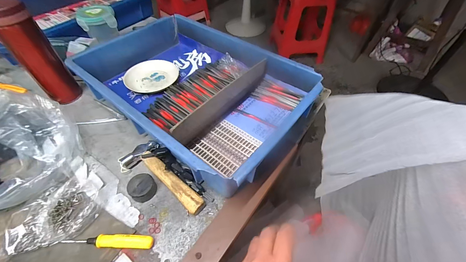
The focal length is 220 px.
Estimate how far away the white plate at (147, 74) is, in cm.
51.4
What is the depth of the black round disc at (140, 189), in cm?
32.9
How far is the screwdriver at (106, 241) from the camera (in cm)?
28.0
